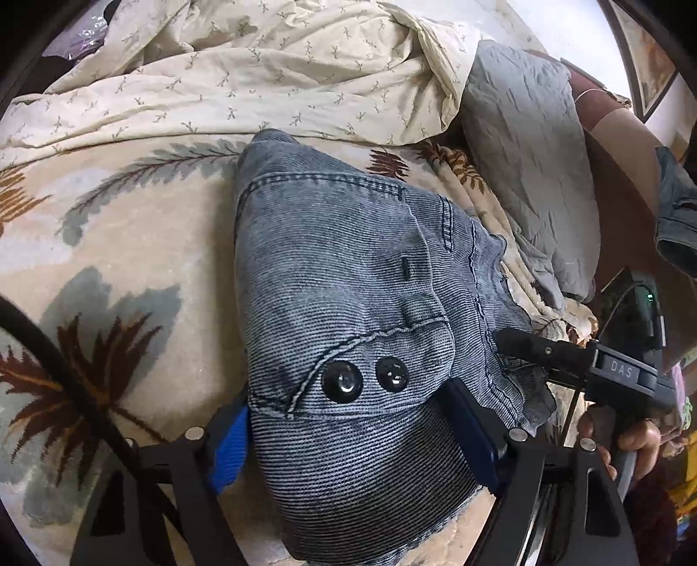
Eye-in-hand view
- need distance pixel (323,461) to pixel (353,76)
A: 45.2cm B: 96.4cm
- A: 45.2cm
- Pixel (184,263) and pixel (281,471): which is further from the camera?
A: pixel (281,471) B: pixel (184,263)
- B: pixel (184,263)
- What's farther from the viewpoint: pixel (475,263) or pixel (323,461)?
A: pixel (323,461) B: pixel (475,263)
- B: pixel (475,263)
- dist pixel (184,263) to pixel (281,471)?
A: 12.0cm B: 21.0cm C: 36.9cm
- A: 12.0cm
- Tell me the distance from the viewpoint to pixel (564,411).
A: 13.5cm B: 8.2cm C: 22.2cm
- C: 22.2cm
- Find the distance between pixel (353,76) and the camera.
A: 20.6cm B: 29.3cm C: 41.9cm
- B: 29.3cm
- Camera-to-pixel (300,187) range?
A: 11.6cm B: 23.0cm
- A: 11.6cm
